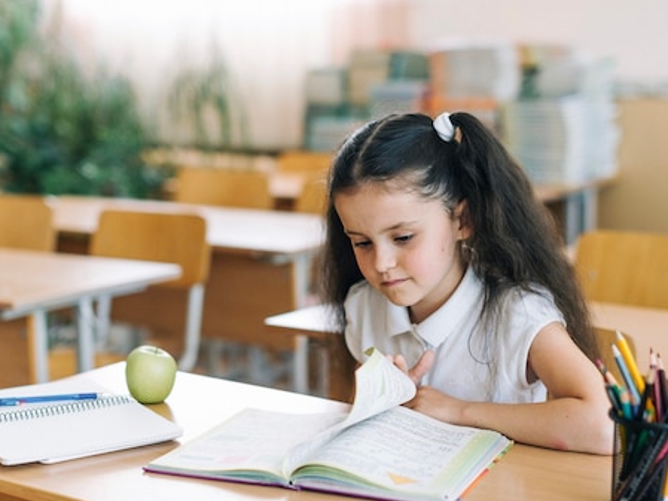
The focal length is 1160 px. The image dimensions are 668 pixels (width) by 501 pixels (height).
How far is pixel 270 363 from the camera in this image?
177 inches

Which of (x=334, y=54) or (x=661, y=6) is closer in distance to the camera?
(x=661, y=6)

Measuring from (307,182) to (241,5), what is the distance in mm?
1728

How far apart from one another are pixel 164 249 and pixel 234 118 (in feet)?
7.84

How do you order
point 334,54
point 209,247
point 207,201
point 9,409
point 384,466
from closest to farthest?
point 384,466 → point 9,409 → point 209,247 → point 207,201 → point 334,54

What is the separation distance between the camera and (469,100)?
4441mm

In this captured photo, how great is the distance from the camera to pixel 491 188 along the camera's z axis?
1666 millimetres

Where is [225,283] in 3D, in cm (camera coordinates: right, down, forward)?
(-33, 10, 354)

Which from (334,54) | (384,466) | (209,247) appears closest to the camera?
(384,466)

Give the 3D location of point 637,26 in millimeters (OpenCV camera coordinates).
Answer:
(1192, -882, 4587)

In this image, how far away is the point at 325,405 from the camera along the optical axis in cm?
163

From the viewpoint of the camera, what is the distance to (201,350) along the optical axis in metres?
4.60

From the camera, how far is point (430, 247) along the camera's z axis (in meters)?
1.61

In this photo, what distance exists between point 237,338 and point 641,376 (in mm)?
2416

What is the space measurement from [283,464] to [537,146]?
328 centimetres

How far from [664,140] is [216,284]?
206cm

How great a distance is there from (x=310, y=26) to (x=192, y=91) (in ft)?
2.12

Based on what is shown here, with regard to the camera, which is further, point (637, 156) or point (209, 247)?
point (637, 156)

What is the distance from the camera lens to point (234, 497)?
125cm

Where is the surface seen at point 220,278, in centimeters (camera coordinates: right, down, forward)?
(-34, 9, 355)

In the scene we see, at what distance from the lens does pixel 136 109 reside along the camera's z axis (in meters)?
5.36

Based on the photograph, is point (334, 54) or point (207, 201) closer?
point (207, 201)

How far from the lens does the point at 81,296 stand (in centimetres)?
262
